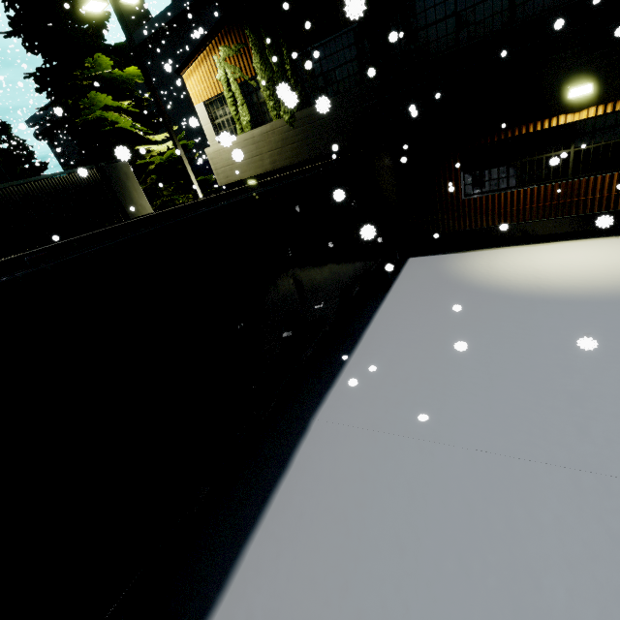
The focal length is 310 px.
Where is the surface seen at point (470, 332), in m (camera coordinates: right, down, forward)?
(3.34, 0.47, 6.46)

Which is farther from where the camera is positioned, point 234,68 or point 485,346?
point 234,68

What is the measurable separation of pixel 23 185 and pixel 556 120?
45.9 ft

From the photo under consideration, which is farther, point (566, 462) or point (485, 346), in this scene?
point (485, 346)

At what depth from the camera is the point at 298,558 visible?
3.60 meters

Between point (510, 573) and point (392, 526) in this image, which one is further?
point (392, 526)

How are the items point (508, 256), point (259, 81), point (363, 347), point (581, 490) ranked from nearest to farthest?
1. point (581, 490)
2. point (363, 347)
3. point (508, 256)
4. point (259, 81)

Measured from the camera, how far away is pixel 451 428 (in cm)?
447

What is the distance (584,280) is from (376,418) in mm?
6230

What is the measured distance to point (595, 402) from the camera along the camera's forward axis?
4.28 meters

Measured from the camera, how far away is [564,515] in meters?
3.24

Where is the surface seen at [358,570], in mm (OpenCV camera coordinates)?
(528, 2809, 3348)

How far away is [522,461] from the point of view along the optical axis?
380cm

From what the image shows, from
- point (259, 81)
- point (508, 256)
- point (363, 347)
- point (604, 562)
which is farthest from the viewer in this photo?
point (259, 81)

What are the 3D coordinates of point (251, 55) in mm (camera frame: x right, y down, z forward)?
(-1969, -8543, 10414)

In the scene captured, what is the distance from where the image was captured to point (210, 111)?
12250 millimetres

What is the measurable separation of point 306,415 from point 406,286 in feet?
18.3

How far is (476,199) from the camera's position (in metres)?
9.91

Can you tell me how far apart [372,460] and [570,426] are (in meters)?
2.61

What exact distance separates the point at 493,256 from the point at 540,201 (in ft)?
6.40

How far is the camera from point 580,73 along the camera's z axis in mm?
7406

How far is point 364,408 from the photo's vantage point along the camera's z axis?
5.26 metres

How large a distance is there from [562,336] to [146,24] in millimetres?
36155
